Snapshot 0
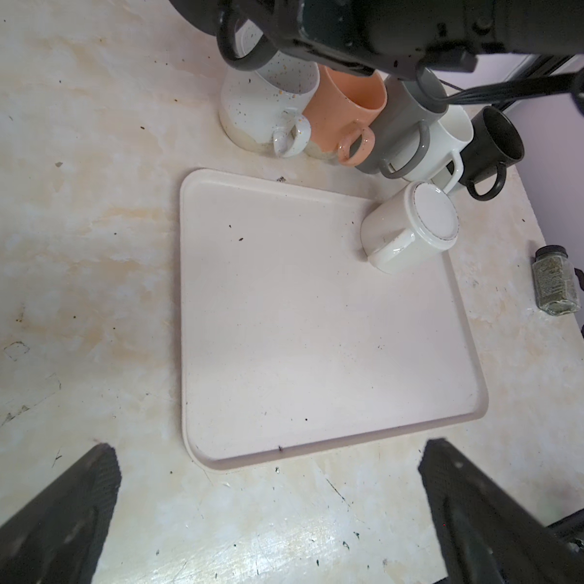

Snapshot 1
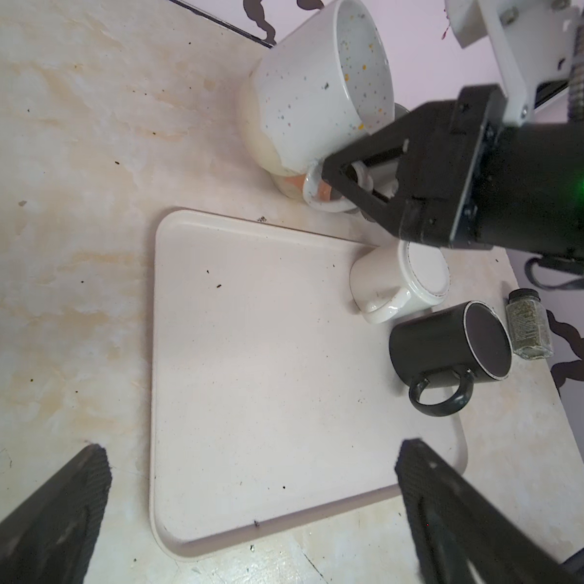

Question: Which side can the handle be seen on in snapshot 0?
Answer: right

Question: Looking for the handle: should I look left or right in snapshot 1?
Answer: right

